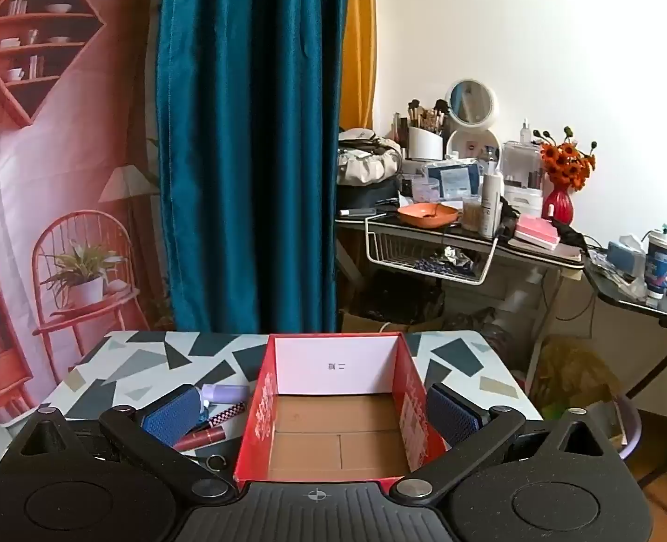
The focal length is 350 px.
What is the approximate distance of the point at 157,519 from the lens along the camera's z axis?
0.131 ft

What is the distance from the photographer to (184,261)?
2.514 ft

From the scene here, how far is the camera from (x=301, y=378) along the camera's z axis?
0.593m

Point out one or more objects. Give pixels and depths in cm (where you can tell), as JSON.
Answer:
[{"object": "cluttered dressing table", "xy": [469, 231], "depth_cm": 83.7}, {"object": "open red box", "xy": [259, 412], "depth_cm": 42.9}, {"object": "lipstick", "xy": [206, 438], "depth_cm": 47.5}, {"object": "black folding table", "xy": [630, 302]}]

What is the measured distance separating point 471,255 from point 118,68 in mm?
1345

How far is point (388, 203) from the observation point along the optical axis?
3.393 feet

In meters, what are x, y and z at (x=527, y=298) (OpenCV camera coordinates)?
(0.784, 0.093, 1.248)

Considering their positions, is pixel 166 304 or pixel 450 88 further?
pixel 166 304

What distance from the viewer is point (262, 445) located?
421mm

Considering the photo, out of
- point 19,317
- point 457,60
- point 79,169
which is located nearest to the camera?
point 19,317

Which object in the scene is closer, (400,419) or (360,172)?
(400,419)

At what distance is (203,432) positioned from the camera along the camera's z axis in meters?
0.479

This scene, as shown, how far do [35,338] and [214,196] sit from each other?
845mm

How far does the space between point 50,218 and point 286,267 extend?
2.719 ft

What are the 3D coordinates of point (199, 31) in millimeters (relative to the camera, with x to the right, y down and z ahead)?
(-277, -529, 582)

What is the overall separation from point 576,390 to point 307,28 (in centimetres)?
137.5

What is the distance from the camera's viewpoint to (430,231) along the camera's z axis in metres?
0.855

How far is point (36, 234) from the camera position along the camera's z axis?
81.3 centimetres
